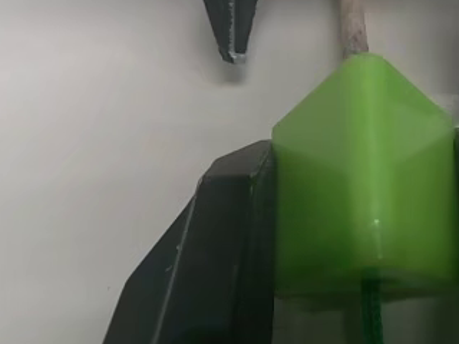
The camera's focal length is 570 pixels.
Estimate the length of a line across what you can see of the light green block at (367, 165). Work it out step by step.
Real span: about 3.4 cm
Endpoints: (364, 54), (371, 275)
Span in the image = sqrt((371 - 364)^2 + (275 - 54)^2) = 221 px
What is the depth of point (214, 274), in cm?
6.3
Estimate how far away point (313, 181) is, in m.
0.084
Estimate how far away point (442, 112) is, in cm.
9.6
